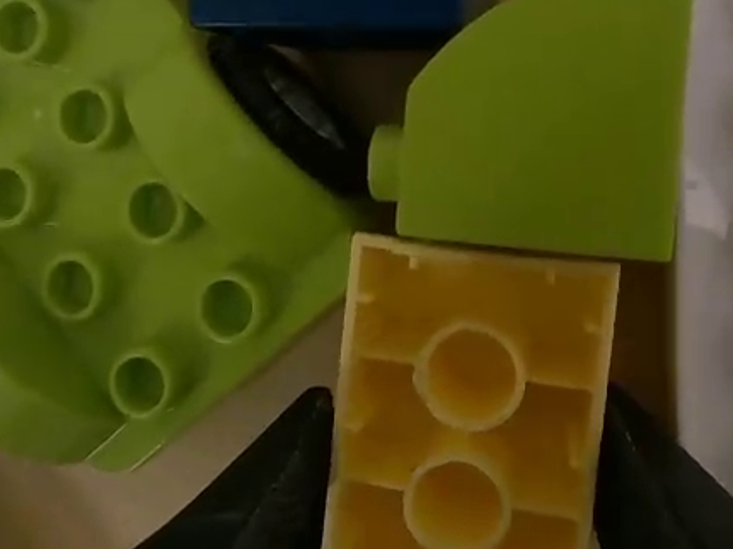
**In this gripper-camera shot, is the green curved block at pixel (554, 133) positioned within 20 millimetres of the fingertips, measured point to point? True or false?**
False.

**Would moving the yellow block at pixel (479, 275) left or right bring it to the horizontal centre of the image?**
Left.

